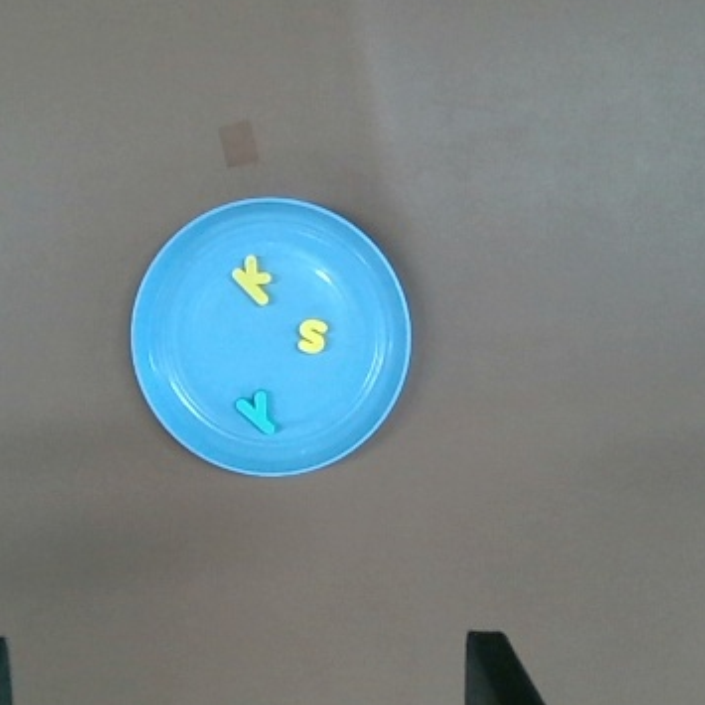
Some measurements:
Ignoring sideways offset, the blue plate at pixel x=273, y=378 is ahead of the fingertips along the gripper's axis by 15.9 in.
The vertical component of the blue plate at pixel x=273, y=378's offset from the gripper axis, in the wrist image, is 0.5 in up.
